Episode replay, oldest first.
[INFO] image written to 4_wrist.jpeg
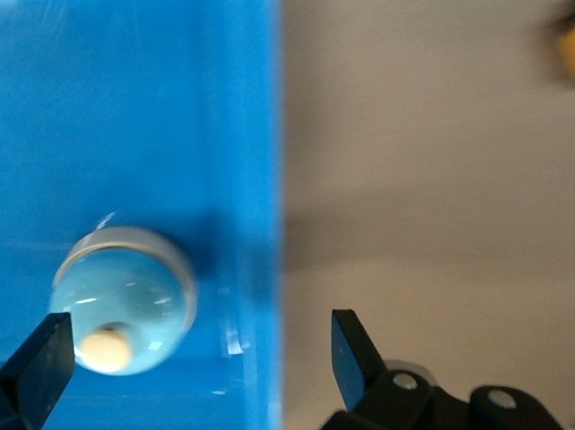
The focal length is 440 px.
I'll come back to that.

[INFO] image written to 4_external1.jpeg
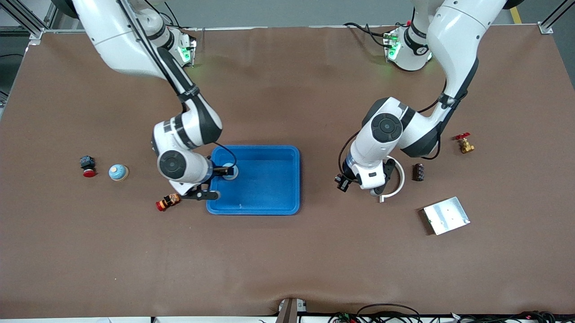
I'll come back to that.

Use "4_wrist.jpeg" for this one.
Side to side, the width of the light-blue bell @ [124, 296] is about six centimetres.
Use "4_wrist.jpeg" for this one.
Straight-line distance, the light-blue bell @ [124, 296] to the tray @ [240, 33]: eleven centimetres.
